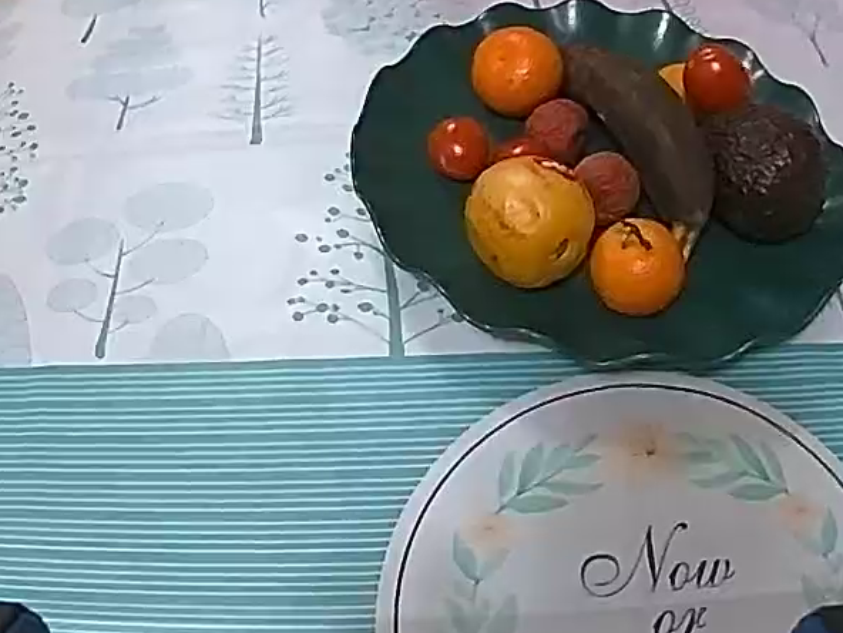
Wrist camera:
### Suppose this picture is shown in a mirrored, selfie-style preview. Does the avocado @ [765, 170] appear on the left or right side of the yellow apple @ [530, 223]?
left

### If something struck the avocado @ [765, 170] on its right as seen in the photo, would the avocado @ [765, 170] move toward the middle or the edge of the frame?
the middle

